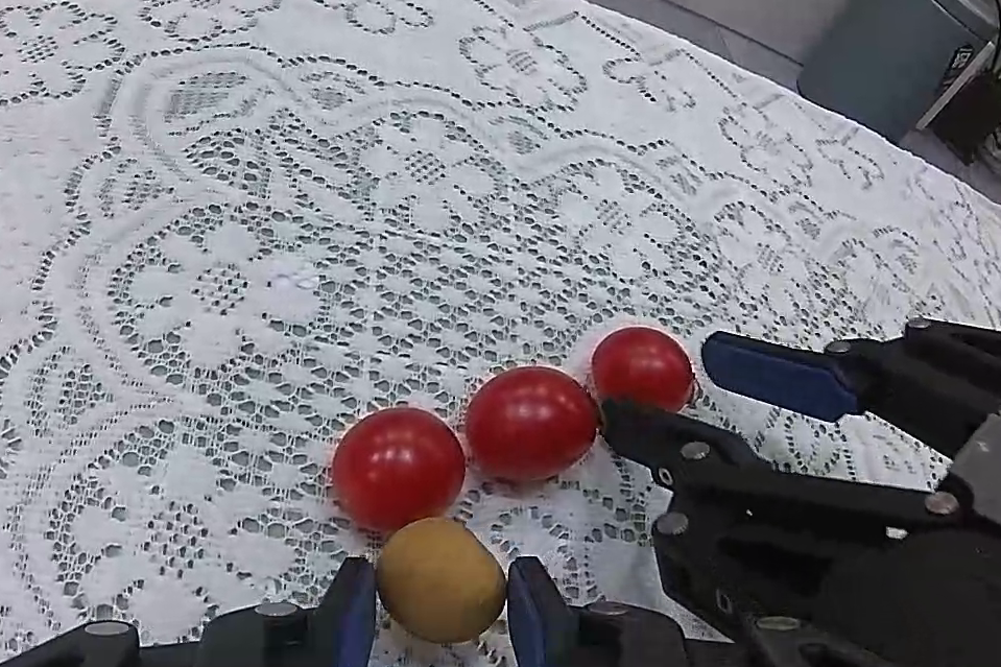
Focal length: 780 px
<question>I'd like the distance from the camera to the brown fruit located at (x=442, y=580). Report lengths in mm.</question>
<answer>146 millimeters</answer>
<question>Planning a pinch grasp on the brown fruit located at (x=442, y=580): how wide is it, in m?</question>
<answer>0.027 meters</answer>
